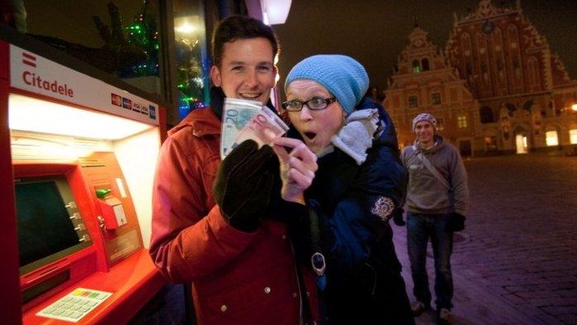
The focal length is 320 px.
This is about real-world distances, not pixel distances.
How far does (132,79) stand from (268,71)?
1.11m

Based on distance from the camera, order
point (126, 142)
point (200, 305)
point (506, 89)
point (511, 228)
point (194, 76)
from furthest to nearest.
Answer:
1. point (506, 89)
2. point (511, 228)
3. point (194, 76)
4. point (126, 142)
5. point (200, 305)

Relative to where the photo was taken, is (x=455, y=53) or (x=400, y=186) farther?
(x=455, y=53)

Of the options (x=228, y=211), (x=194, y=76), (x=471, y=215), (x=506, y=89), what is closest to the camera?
(x=228, y=211)

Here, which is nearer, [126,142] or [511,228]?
[126,142]

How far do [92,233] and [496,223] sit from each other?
858cm

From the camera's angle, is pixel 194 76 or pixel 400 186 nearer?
pixel 400 186

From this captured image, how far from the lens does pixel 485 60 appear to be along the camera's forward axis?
173ft

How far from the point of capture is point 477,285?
14.1ft

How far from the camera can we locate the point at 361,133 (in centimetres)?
137

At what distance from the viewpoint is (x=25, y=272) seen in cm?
126

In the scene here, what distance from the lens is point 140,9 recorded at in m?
2.59

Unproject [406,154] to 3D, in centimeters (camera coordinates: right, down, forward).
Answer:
(164, -11, 439)

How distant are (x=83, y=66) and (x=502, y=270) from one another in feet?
18.7

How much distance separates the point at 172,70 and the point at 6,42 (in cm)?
158

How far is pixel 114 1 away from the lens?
7.70 feet

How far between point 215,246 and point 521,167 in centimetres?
2779

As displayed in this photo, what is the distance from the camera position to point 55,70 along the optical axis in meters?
1.09

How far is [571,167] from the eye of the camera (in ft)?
63.3

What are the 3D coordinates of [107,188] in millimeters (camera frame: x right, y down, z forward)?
(-1027, 149, 1805)

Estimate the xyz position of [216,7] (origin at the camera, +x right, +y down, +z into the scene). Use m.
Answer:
(-1.14, -2.46, 5.10)

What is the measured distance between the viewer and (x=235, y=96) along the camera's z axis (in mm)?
1579

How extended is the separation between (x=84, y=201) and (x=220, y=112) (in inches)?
33.8
